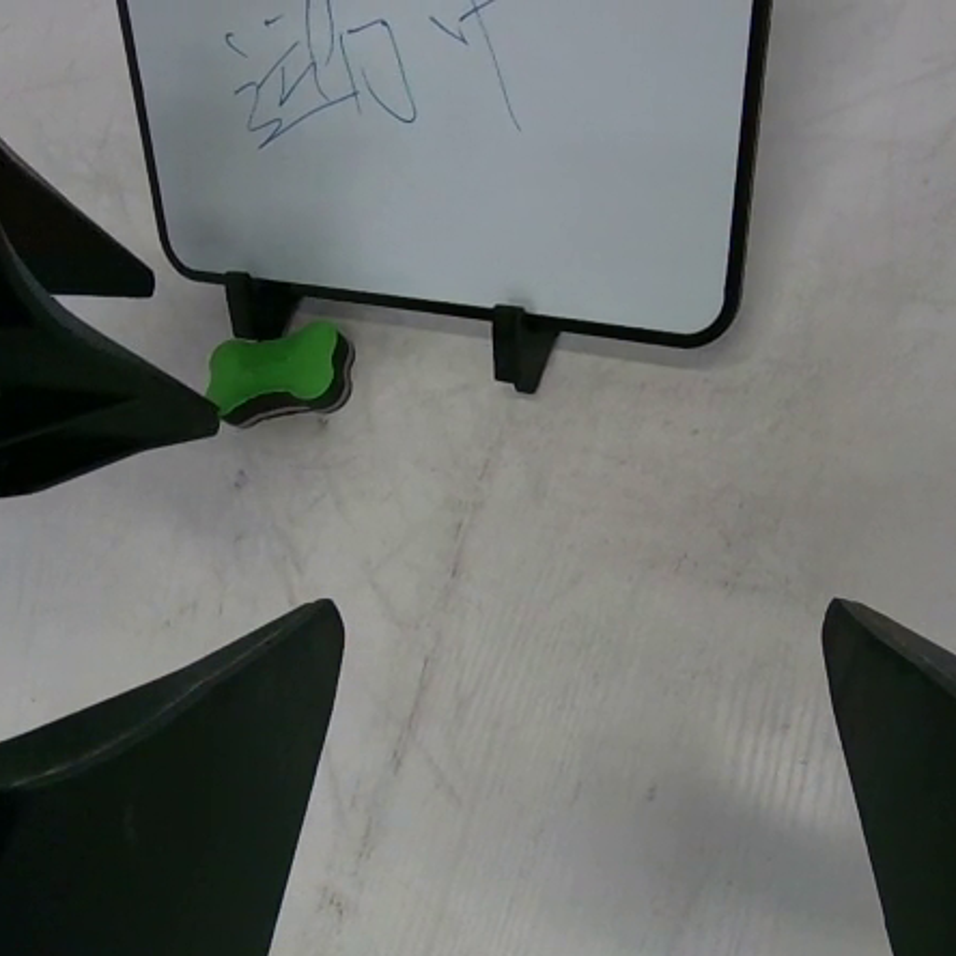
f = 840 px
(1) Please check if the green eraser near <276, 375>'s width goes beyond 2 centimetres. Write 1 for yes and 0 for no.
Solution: 1
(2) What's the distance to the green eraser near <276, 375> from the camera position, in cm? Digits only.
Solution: 39
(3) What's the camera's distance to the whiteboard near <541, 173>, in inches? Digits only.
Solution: 12
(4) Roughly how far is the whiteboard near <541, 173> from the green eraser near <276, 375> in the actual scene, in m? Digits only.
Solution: 0.16
